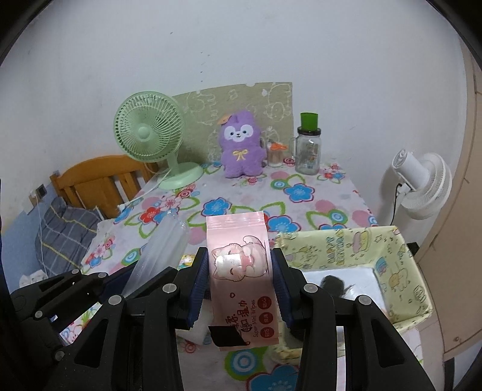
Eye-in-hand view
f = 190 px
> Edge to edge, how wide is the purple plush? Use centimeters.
roughly 12.3 cm
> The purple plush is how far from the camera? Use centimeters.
roughly 54.3 cm
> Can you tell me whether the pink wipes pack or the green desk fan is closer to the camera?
the pink wipes pack
